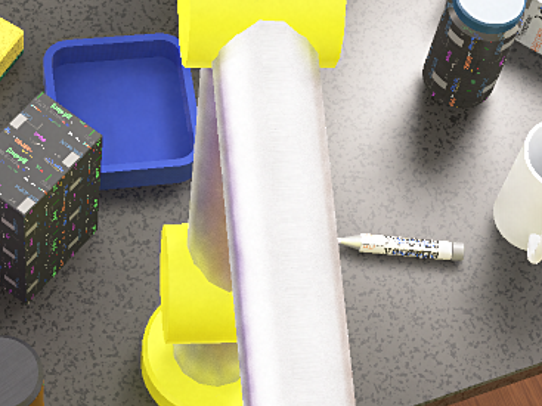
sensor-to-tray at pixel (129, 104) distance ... 1.55 meters
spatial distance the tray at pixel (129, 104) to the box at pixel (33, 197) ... 0.26 meters
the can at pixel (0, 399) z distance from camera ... 1.28 meters
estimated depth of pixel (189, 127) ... 1.53 meters
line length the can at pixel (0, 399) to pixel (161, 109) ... 0.37 meters
